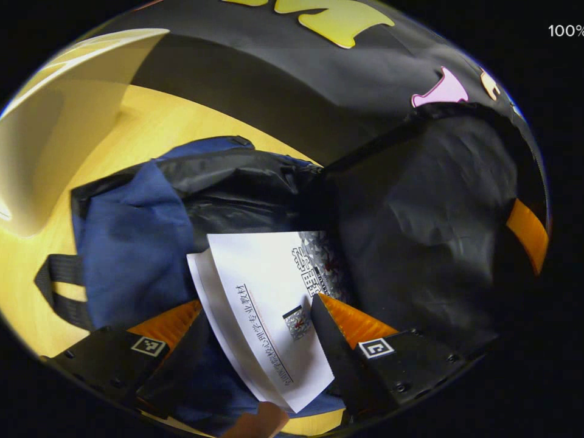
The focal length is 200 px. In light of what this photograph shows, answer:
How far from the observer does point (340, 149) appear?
0.48 meters

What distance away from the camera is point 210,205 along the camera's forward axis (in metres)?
0.17

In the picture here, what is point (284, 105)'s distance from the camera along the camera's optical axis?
35.4cm

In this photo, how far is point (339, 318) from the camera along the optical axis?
0.10m

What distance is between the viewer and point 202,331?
0.297 feet

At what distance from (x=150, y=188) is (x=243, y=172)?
8.5cm

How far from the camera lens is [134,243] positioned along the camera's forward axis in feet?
0.33

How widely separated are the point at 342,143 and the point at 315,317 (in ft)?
1.55

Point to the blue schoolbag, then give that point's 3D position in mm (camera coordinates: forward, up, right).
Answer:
(131, 243), at (98, -19, -110)

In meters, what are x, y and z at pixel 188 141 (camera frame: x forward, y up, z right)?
(0.239, 0.135, -0.153)

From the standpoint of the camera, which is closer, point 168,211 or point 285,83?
point 168,211

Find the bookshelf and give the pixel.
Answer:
(39, 152)

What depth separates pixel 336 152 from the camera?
0.49m

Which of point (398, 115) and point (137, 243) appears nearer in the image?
point (137, 243)

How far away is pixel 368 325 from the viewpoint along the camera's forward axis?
0.301 ft

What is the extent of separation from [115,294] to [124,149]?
19.4cm

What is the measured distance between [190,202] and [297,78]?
35.7cm

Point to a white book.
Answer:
[264,286]

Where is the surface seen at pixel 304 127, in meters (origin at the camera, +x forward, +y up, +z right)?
(0.416, 0.249, 0.036)

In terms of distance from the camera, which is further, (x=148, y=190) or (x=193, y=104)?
(x=193, y=104)
